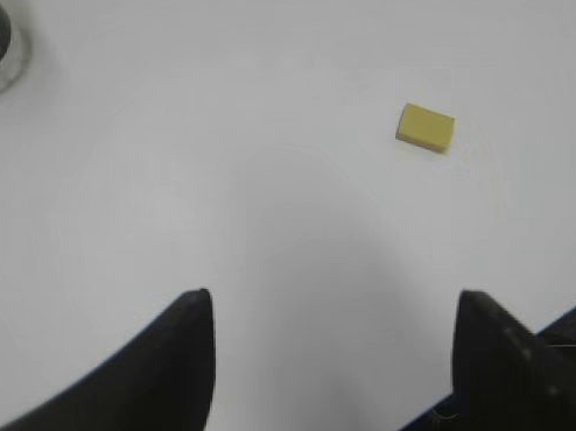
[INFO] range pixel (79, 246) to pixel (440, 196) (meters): 0.210
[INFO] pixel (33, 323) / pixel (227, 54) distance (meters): 0.191
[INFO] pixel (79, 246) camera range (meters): 0.332
